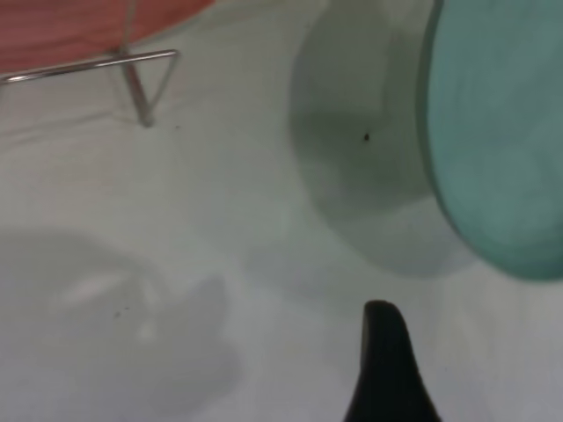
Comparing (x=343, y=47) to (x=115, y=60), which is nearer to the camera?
(x=115, y=60)

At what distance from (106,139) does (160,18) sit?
65mm

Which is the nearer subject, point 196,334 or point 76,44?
point 76,44

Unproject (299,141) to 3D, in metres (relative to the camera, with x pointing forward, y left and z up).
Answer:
(0.326, -0.007, 0.046)

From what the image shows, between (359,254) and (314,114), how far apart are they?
3.61 inches

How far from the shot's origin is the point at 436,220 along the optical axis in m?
0.370

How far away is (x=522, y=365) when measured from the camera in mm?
394

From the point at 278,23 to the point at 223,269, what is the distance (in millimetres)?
152

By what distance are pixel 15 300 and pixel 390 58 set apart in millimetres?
267

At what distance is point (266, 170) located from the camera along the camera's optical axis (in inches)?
12.39

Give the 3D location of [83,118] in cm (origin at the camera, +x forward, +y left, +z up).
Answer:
(27.1, 10.2, 5.0)

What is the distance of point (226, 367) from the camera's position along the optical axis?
0.294 metres

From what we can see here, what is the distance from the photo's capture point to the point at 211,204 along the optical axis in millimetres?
298

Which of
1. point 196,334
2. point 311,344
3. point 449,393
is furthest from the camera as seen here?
point 449,393

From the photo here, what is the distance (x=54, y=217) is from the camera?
26.2 cm

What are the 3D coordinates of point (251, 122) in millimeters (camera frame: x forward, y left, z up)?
(313, 21, 55)

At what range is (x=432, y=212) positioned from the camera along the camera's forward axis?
0.369 m

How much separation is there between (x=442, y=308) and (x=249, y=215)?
15.2cm

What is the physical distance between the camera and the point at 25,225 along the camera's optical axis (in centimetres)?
25.6

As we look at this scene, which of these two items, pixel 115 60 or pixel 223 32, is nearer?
pixel 115 60

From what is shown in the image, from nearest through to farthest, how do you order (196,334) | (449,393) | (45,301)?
(45,301), (196,334), (449,393)

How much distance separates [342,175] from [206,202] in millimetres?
92

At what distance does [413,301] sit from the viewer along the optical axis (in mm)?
355
